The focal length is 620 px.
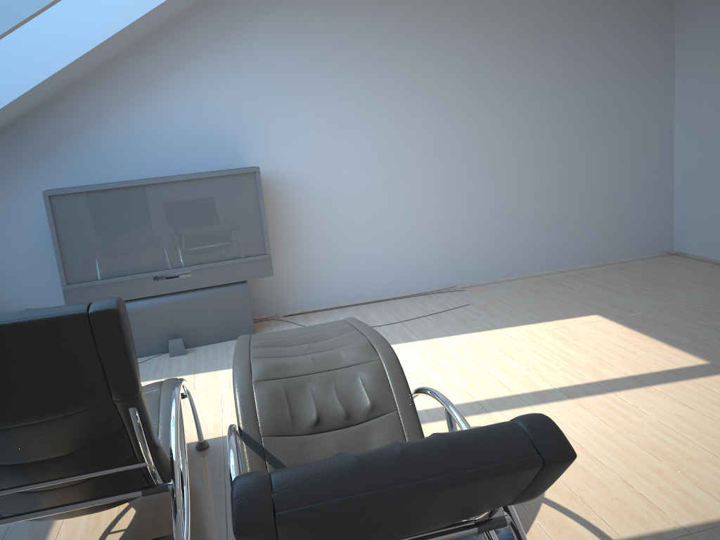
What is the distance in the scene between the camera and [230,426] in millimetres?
2262

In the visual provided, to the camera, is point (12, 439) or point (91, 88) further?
point (91, 88)

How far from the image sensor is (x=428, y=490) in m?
1.28

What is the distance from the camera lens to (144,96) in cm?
534

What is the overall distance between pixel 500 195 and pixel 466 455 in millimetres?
5197

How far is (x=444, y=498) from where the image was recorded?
1.33 metres

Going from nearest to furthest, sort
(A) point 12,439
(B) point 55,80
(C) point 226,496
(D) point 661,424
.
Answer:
(A) point 12,439 → (C) point 226,496 → (D) point 661,424 → (B) point 55,80

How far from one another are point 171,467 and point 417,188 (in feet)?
14.1

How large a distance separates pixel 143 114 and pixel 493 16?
335cm

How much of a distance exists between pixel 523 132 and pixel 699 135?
179 centimetres

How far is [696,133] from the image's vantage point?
20.7 ft

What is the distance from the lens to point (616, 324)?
482 cm

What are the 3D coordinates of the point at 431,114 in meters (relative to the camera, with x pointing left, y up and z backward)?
(-0.68, 1.48, -5.95)

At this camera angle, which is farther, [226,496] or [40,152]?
[40,152]

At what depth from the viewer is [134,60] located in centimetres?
527

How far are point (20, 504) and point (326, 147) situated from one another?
13.8 feet

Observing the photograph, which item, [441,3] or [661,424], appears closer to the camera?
[661,424]

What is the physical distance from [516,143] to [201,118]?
3.04 m

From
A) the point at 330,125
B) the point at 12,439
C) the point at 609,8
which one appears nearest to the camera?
the point at 12,439

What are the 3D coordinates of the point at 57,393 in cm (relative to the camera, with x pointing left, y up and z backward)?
(85, -35, -175)

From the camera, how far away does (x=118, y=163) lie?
5.39 metres

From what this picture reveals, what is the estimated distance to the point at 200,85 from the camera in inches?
214

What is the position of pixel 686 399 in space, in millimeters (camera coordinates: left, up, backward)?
(-1831, -723, -3496)
